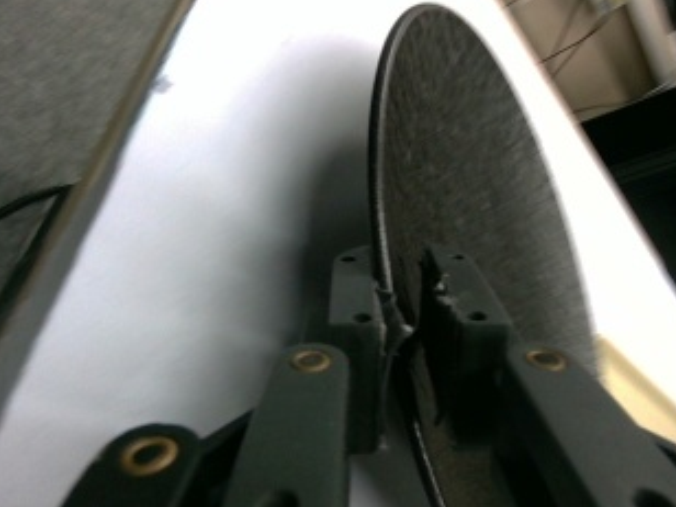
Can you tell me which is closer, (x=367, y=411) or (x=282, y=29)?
(x=367, y=411)

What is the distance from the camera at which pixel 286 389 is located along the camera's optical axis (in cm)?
6.5

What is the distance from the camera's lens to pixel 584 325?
0.232 meters

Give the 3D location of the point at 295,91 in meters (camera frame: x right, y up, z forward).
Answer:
(-0.013, 0.049, 0.143)

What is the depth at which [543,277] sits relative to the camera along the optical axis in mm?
220

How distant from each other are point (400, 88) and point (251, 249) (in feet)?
0.257

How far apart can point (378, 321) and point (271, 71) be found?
0.291 feet

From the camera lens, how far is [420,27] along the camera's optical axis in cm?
15.8

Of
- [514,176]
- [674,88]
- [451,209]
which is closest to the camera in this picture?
[451,209]

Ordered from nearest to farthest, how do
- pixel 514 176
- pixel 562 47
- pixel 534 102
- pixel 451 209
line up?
pixel 451 209 < pixel 514 176 < pixel 534 102 < pixel 562 47

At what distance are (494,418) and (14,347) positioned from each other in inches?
3.13

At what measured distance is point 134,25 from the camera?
2.837 ft

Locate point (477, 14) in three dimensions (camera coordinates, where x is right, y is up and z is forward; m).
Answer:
(0.091, 0.156, 0.305)

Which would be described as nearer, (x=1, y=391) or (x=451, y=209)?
(x=1, y=391)

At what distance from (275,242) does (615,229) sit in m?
0.436

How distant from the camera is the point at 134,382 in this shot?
0.088 m

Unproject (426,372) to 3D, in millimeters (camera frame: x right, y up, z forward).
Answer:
(17, -23, 93)

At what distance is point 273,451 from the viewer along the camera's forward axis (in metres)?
0.054

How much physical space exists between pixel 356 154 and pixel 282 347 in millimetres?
73

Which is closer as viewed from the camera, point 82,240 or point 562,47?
point 82,240

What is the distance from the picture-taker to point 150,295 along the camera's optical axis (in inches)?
3.73

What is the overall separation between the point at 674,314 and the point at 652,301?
111mm

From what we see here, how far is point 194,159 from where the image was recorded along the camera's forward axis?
11.0cm
